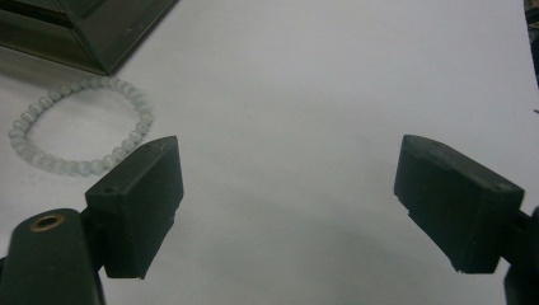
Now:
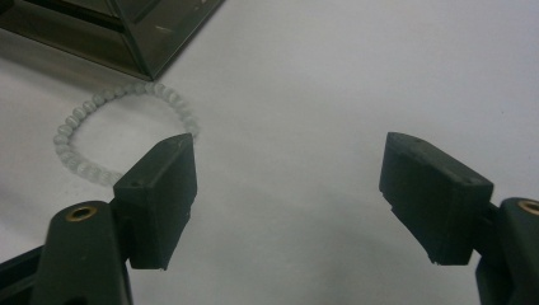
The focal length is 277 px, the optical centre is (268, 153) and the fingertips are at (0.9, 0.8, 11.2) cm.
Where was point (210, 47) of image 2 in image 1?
[166, 43]
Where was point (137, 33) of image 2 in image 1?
[87, 28]
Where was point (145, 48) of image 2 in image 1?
[98, 44]
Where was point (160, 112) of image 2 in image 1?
[116, 104]
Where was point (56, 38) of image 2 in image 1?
[9, 38]
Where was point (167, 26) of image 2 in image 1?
[119, 22]
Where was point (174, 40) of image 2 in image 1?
[129, 36]
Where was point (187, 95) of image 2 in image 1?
[143, 88]
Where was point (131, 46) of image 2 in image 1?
[82, 41]
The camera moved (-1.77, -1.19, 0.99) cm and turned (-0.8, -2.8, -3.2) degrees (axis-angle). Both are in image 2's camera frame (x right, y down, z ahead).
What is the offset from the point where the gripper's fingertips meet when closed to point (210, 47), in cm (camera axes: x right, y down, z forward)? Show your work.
Same point in image 1: (166, 43)
Lens distortion: small
Without the rotation = (166, 43) rotated by (0.8, 2.8, 3.2) degrees = (187, 35)
Shift in x = 187 − 210 = -23 px
Pixels from centre = 187 − 268 = -81 px
Depth = (focal length × move right − pixels from centre × move ahead) / shift = (277 × (-1.77) − (-81) × 0.99) / (-23) = (-490.29 − (-80.19)) / (-23) = -410.1 / (-23) = 17.8 cm
Right of the camera = (x − centre x) × depth / focal length = (210 − 268) × 17.8 / 277 = -3.7 cm
Down from the camera = (y − centre y) × depth / focal length = (47 − 153) × 17.8 / 277 = -6.8 cm
From the fingertips = (right, down, depth) − fingertips = (-3.7, -6.8, 17.8) − (0.9, 0.8, 11.2) = (-4.6, -7.6, 6.6) cm
Between the fingers? no
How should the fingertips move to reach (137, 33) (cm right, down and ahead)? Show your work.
Same point in image 1: (87, 28)
Lens distortion: small
Without the rotation = (87, 28) rotated by (0.8, 2.8, 3.2) degrees = (112, 18)
Shift in x = 112 − 137 = -25 px
Pixels from centre = 112 − 268 = -156 px
Depth = (focal length × move right − pixels from centre × move ahead) / shift = (277 × (-1.77) − (-156) × 0.99) / (-25) = (-490.29 − (-154.44)) / (-25) = -335.85 / (-25) = 13.4 cm
Right of the camera = (x − centre x) × depth / focal length = (137 − 268) × 13.4 / 277 = -6.3 cm
Down from the camera = (y − centre y) × depth / focal length = (33 − 153) × 13.4 / 277 = -5.8 cm
From the fingertips = (right, down, depth) − fingertips = (-6.3, -5.8, 13.4) − (0.9, 0.8, 11.2) = (-7.2, -6.6, 2.2) cm
Between the fingers? no
